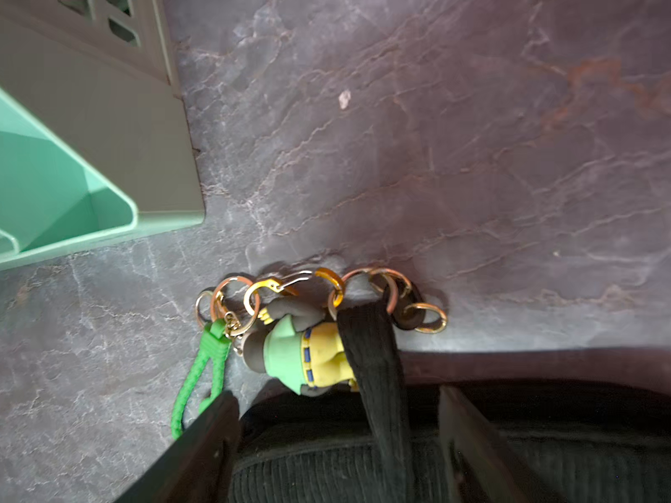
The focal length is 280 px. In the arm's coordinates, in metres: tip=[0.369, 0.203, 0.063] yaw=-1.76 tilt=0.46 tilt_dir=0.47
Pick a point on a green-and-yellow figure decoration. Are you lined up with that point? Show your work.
Green-and-yellow figure decoration: pixel (306, 352)
Where the gripper would land: (350, 375)
Error right in the picture ~ -0.023 m
Error up in the picture ~ 0.002 m
Picture right, in the arm's axes = (cos(yaw), sin(yaw)) = (cos(-1.76), sin(-1.76)) = (-0.188, -0.982)
Picture up, in the arm's axes = (-sin(yaw), cos(yaw)) = (0.982, -0.188)
Move = error right * picture right + error up * picture up = -0.023 * (-0.188, -0.982) + 0.002 * (0.982, -0.188) = (0.006, 0.022) m
Goal = tip + move = (0.369, 0.203) + (0.006, 0.022) = (0.375, 0.225) m
Length of the move = sqrt(0.006**2 + 0.022**2) = 0.023 m
Lined up (within 0.02 m)? 0.023 >= 0.02, so no
